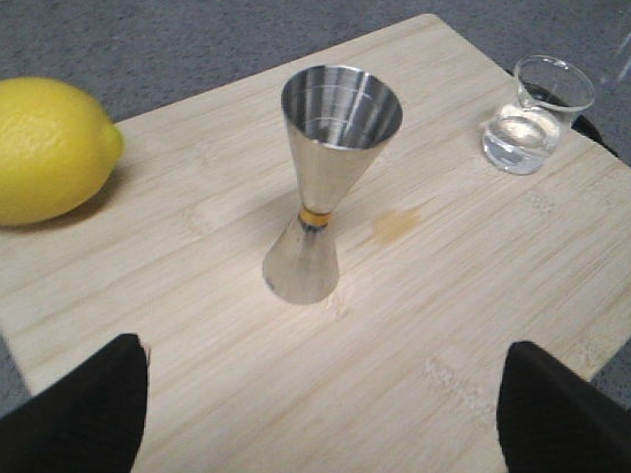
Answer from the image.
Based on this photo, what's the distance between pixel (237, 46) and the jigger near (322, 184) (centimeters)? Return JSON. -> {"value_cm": 25.0}
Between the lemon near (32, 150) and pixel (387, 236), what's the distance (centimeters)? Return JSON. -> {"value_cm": 18.6}
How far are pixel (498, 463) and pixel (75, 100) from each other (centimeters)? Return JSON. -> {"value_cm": 25.6}
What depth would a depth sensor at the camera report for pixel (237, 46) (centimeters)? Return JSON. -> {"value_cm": 43.8}
